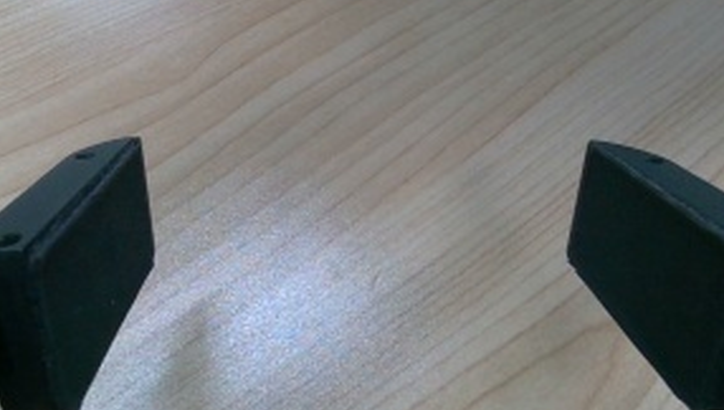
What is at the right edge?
It is a black gripper finger.
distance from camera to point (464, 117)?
16.0 centimetres from the camera.
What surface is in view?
Light wood-grain surface, like a tabletop
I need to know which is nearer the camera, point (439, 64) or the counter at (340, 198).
The closer one is the counter at (340, 198).
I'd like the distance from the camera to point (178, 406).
About 11.5 centimetres from the camera.
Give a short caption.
Open gripper over bare wood surface
